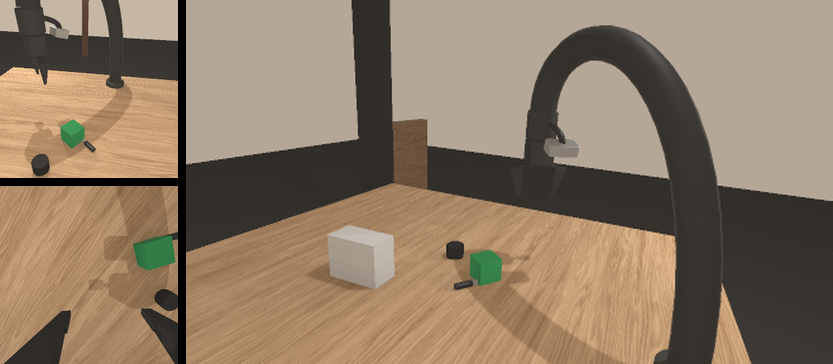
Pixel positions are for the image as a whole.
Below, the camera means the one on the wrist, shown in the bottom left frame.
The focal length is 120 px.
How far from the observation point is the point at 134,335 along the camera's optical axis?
0.33m

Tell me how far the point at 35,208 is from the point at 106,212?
144 millimetres

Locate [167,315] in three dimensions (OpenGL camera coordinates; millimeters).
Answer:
(200, -104, -322)

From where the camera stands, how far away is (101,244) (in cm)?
27.0

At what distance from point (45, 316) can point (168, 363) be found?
1.227ft

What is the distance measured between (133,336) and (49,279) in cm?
26.4

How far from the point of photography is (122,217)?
25.8 centimetres

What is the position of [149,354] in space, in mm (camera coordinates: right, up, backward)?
(169, -221, -351)

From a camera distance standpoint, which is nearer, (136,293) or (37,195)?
(37,195)

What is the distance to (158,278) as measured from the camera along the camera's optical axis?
295mm

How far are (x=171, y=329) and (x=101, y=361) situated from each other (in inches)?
13.21

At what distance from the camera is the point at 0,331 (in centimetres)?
31.6

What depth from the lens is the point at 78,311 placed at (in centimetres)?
31.0

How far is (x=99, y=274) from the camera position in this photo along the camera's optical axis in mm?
288

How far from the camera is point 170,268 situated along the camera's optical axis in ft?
0.95

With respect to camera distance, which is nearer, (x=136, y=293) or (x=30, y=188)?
(x=30, y=188)

